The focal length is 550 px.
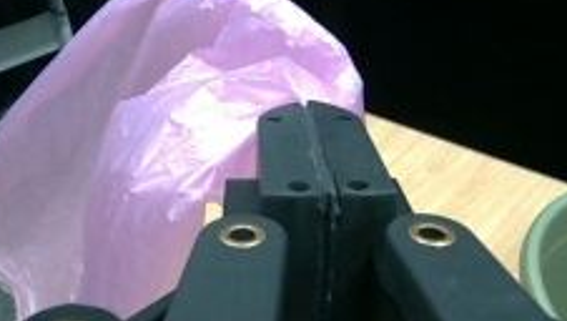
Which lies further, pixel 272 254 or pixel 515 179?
pixel 515 179

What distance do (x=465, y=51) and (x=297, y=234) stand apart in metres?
1.415

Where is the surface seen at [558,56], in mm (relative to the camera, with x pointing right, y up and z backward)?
(620, 237, -1246)

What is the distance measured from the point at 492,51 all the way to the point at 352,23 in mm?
434

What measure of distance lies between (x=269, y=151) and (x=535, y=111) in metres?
1.393

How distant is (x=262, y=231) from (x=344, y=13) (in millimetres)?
1619

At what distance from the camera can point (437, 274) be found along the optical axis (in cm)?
6.9

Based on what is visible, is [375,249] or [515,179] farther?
[515,179]

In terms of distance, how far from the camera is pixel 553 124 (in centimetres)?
132.8

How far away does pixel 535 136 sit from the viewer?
54.00 inches

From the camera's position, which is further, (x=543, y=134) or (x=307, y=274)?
(x=543, y=134)

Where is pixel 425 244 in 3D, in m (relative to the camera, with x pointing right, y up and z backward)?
(0.019, -0.011, -0.075)

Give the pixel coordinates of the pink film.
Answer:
[156,131]

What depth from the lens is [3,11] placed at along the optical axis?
2.040m

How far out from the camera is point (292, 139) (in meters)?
0.103

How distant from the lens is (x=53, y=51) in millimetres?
2252

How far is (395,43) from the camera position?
153.2 centimetres

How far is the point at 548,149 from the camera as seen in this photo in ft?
4.478
